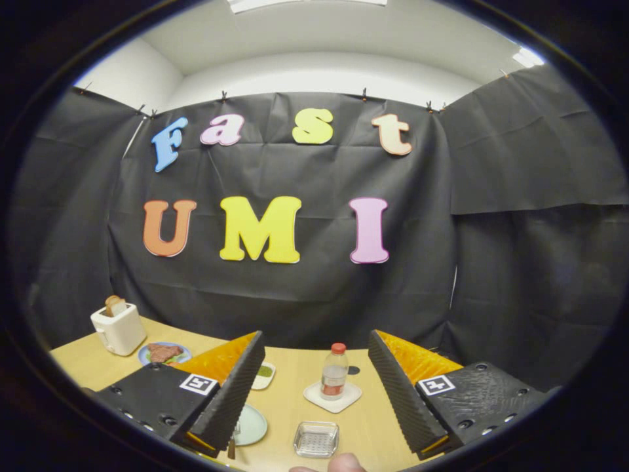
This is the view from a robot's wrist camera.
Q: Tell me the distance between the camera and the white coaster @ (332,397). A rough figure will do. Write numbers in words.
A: Thirty-six centimetres
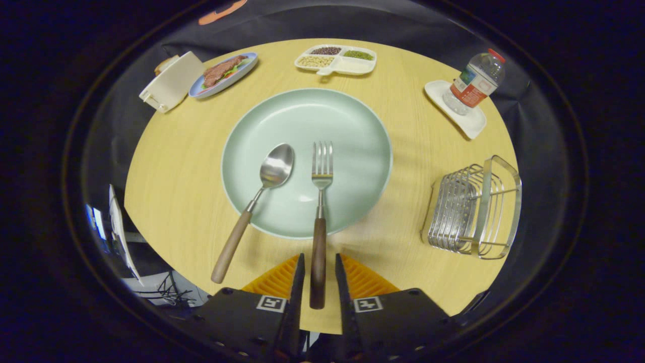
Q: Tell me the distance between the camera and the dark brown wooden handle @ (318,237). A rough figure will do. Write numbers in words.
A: Fourteen centimetres
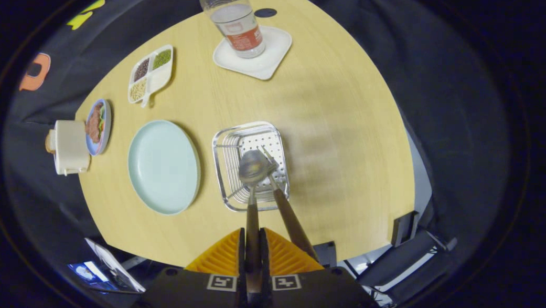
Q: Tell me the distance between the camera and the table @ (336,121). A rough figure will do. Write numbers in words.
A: Twenty-five centimetres
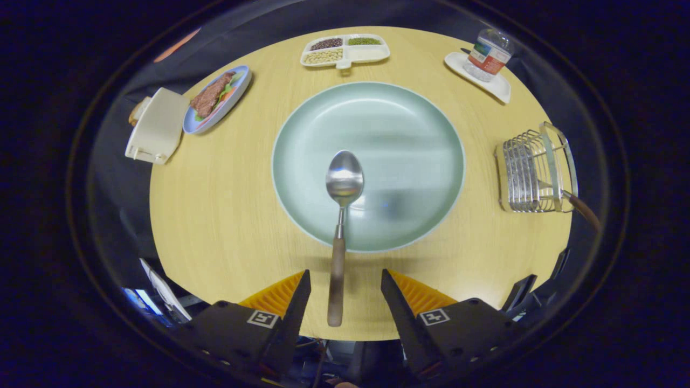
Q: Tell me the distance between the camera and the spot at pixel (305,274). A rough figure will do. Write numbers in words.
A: Fourteen centimetres
